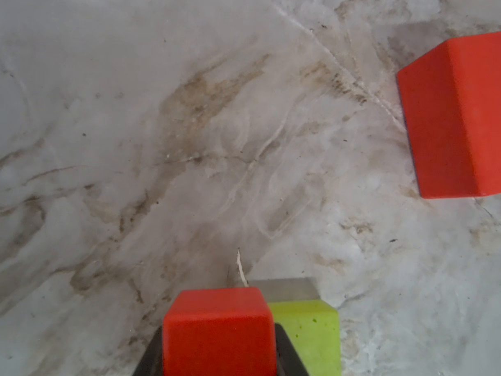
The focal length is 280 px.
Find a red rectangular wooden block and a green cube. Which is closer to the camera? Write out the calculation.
Red rectangular wooden block: at (217, 332), depth ~ 7.3 cm
Green cube: at (307, 319), depth ~ 11.0 cm
Depths: 7.3 < 11.0
Closer to the camera: red rectangular wooden block
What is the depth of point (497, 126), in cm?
11.2
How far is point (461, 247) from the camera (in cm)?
13.8
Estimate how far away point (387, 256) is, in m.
0.13
